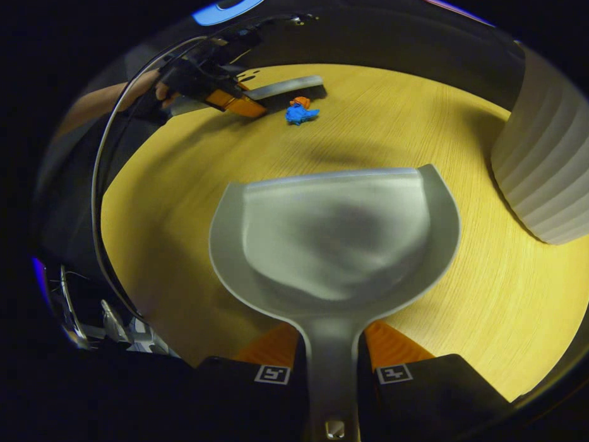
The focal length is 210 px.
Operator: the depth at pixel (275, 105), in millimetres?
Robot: Pixel (275, 105) sits about 296 millimetres away.
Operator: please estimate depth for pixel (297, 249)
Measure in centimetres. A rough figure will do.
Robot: 18 centimetres or so.
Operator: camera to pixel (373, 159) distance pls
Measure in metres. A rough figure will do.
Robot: 0.20 metres, roughly.
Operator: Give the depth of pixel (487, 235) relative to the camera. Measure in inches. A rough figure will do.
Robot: Depth: 5 inches.
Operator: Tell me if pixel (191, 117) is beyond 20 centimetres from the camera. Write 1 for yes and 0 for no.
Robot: 1
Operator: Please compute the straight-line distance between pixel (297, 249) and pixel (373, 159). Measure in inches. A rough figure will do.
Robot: Best guess: 5 inches.
